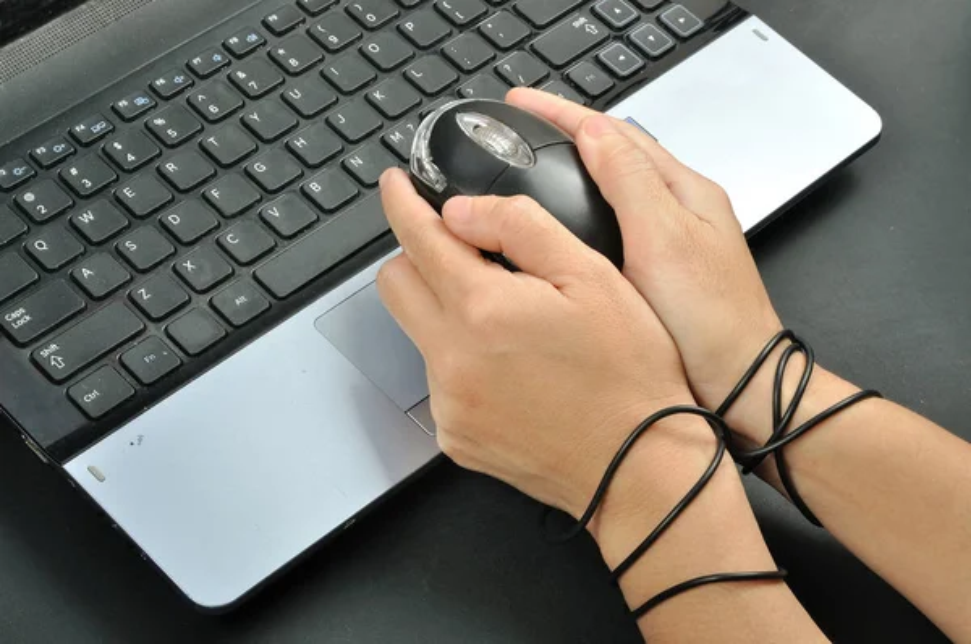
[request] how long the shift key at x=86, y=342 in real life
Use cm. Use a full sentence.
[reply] The longest visible dimension of the shift key at x=86, y=342 is 3.9 cm.
